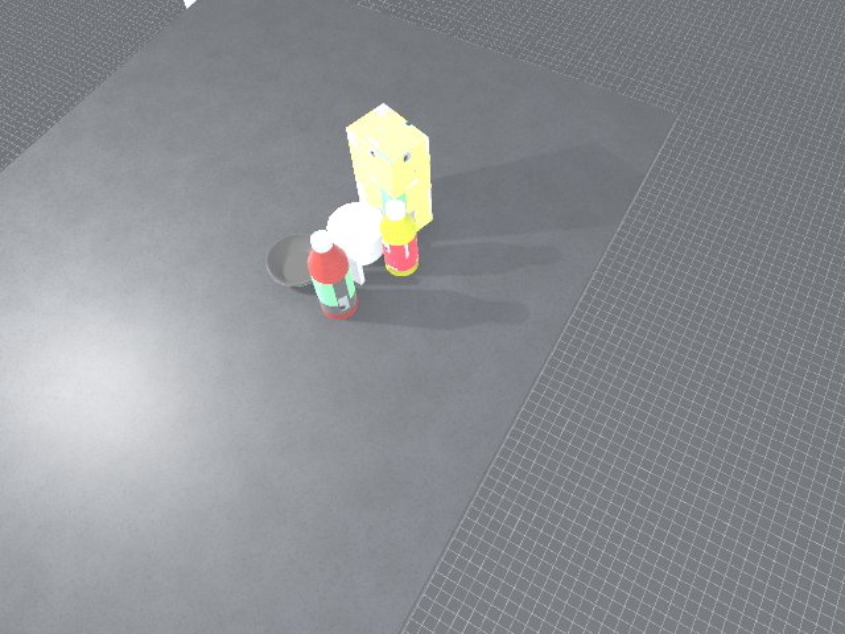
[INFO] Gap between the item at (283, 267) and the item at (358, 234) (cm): 1.1
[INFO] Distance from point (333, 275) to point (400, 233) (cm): 12.8
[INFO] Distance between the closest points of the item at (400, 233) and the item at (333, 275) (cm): 7.0
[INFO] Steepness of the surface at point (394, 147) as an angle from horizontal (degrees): 0
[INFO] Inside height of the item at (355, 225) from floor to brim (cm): 5.3
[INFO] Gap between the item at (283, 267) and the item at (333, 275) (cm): 2.0
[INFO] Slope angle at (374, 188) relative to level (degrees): 90
